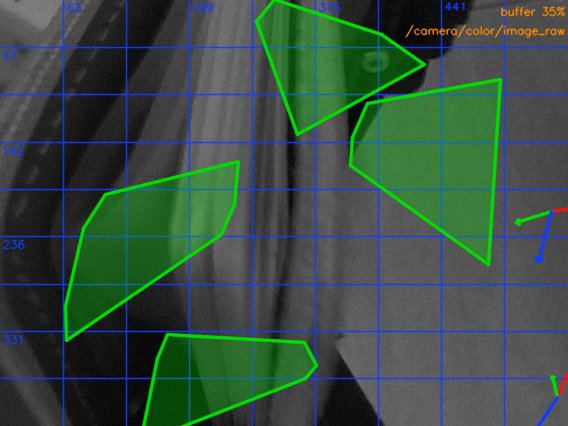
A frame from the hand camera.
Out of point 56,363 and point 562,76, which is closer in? point 56,363
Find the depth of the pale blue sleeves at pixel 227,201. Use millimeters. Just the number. 59
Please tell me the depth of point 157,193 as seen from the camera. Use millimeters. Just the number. 66
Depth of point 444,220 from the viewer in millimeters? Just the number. 491
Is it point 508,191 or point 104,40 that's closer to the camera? point 104,40
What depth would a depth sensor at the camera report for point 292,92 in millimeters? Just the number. 65
